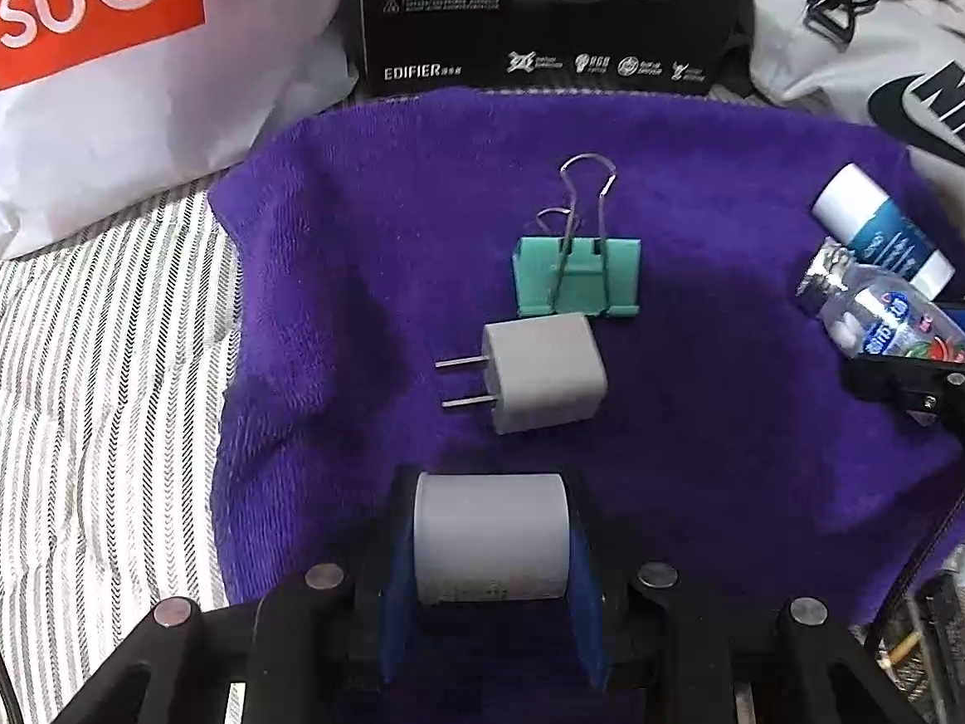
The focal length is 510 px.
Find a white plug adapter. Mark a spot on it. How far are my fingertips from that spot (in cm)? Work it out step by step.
Where the fingertips would meet: pixel (487, 481), depth ≈ 13.1 cm
White plug adapter: pixel (544, 373), depth ≈ 13.0 cm
Ahead = object depth - fingertip depth = 13.0 - 13.1 = -0.1 cm
Right of the fingertips ≈ 1.5 cm
Down from the fingertips ≈ -2.8 cm
Distance = √(ahead² + right² + down²) = √((-0.1)² + 1.5² + (-2.8)²) = 3.2 cm
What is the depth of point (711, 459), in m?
0.145
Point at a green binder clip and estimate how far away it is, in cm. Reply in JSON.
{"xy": [577, 273], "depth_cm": 16.2}
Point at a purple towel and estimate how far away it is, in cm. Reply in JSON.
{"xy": [704, 437], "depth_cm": 14.9}
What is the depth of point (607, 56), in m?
0.236
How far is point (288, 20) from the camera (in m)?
0.162
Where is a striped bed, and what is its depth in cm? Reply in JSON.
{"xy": [82, 371], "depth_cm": 15.0}
